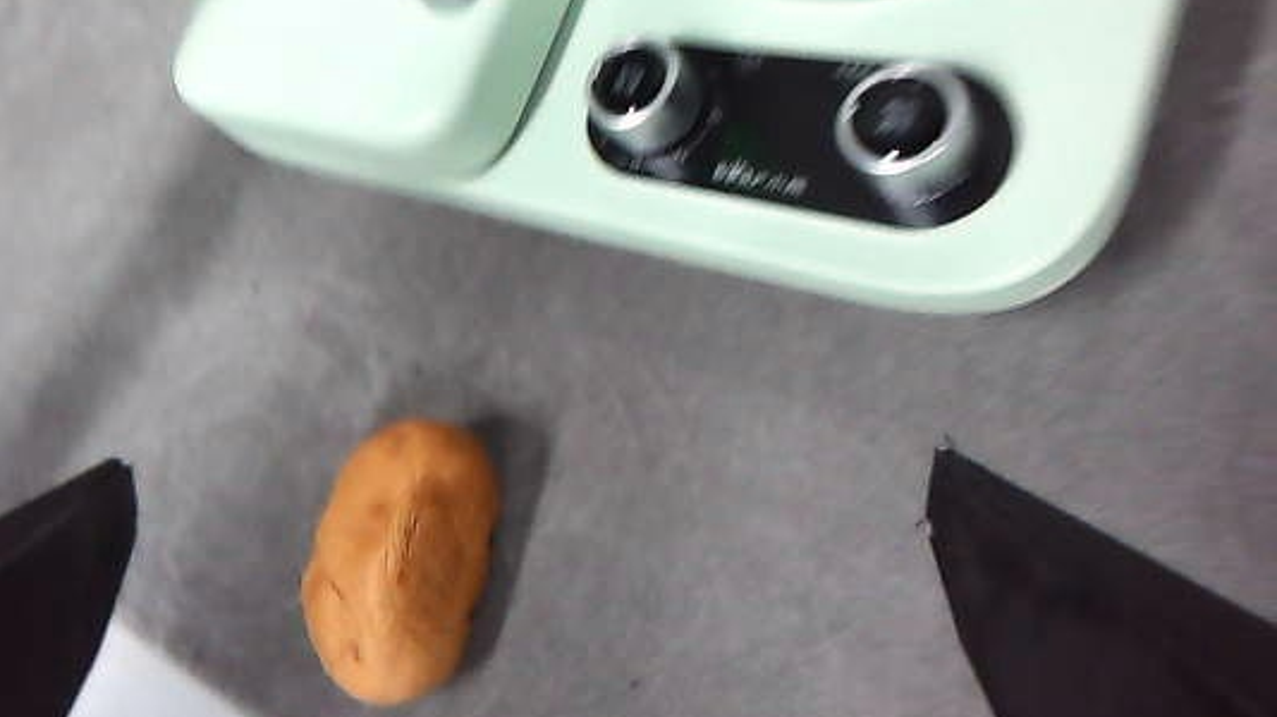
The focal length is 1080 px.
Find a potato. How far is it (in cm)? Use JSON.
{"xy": [398, 570], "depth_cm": 34.5}
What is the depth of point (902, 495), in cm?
31.9
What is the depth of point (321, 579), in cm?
35.7
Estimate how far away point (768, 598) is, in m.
0.328
